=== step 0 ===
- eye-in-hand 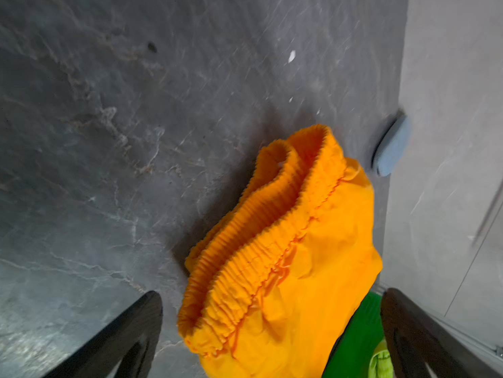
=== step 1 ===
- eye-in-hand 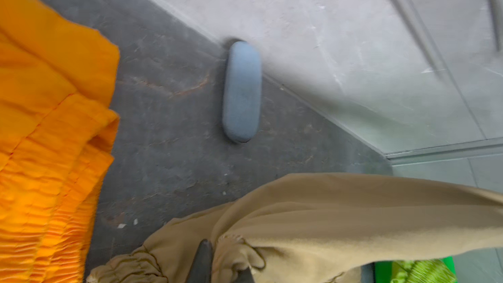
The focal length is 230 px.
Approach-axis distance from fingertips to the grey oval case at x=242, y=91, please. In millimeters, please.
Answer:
271 mm
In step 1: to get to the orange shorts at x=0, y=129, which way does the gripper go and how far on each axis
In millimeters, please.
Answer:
153 mm to the left, then 14 mm up, then 82 mm forward
